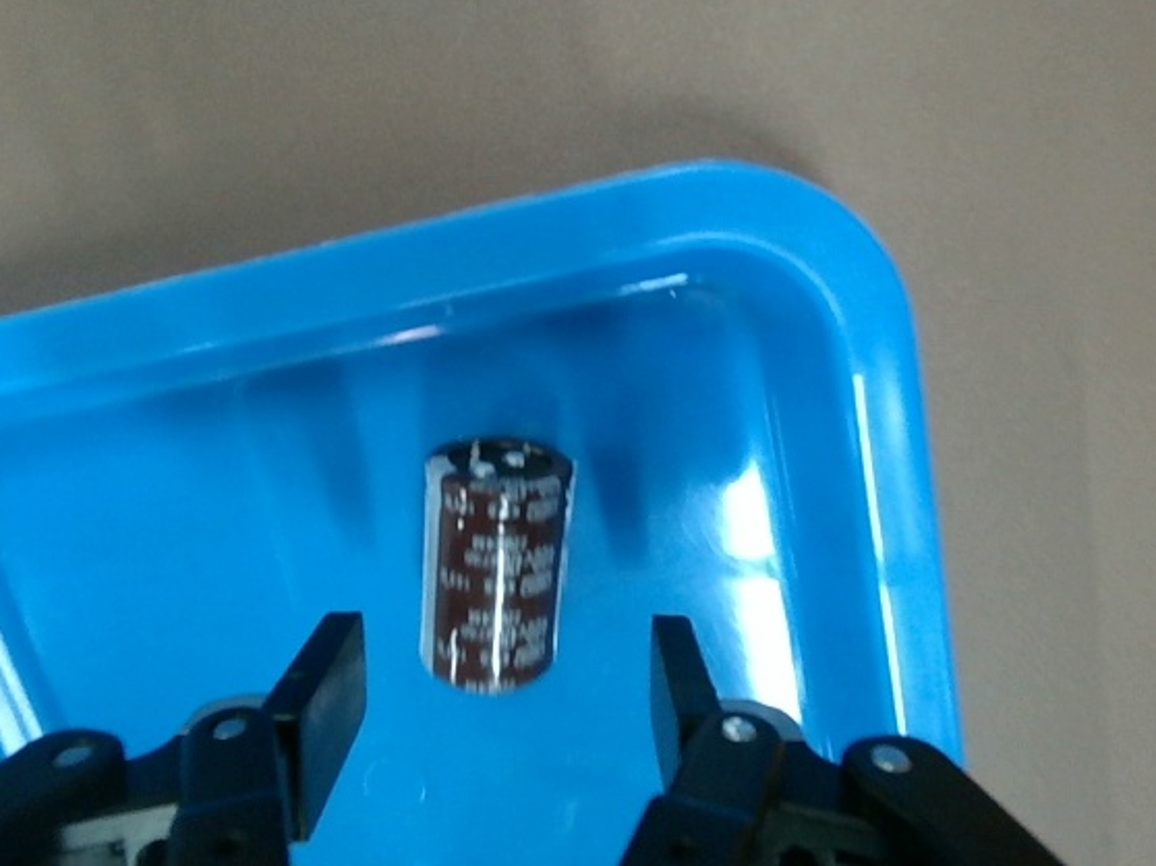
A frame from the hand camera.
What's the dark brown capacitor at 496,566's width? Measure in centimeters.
3 cm.
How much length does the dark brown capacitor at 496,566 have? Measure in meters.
0.05 m.
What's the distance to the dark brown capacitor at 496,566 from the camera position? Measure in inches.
6 in.
